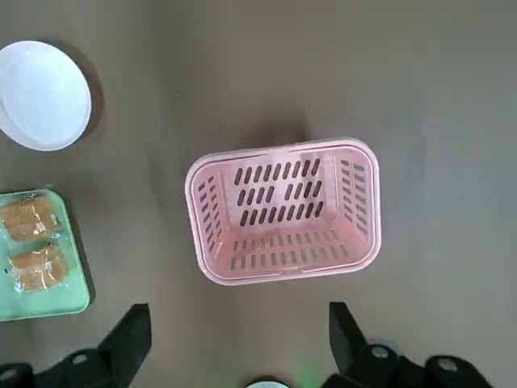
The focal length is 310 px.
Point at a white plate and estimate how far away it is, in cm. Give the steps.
Position in the image: (45, 100)
Edge pixels: (45, 44), (45, 150)
Apparent size = 150 - 44 = 106 px
Physical size ≈ 18.4 cm
Depth = focal length · physical size / apparent size = 310 · 18.4 / 106 = 53.8 cm
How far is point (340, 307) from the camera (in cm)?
12.6
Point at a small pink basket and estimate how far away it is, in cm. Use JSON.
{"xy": [292, 212], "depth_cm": 61.1}
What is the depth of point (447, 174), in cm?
58.8
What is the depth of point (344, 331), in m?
0.11
